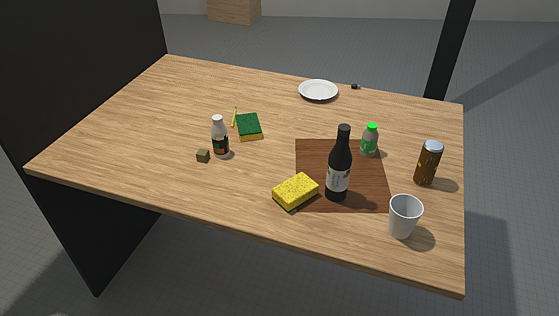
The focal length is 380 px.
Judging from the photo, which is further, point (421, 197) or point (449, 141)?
point (449, 141)

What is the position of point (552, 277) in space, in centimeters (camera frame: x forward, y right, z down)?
(170.7, 121.1, 53.1)

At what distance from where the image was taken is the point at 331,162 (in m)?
0.966

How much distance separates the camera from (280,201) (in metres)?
1.018

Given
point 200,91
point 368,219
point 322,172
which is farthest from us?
point 200,91

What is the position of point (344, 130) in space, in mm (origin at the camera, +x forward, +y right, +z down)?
(903, 153, -64)

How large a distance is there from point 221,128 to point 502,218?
1605 mm

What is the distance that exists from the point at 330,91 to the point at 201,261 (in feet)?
3.179

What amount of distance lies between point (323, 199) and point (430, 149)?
307 mm

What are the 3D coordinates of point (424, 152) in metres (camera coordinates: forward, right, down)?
(1.023, 0.385, -0.015)

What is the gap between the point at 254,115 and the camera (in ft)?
4.266

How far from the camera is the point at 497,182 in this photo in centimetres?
216.2

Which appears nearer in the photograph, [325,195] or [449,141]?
[325,195]

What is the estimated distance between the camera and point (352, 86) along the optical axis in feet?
4.848

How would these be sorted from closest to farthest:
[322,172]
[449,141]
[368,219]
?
[368,219] → [322,172] → [449,141]

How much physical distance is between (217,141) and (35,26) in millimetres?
609

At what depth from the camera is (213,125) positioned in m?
1.115

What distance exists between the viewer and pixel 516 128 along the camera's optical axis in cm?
254.4

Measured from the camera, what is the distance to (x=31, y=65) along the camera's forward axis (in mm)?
1112

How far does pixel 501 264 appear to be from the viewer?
1756 millimetres

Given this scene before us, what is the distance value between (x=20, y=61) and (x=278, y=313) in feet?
4.162

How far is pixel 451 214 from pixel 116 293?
1.391 metres
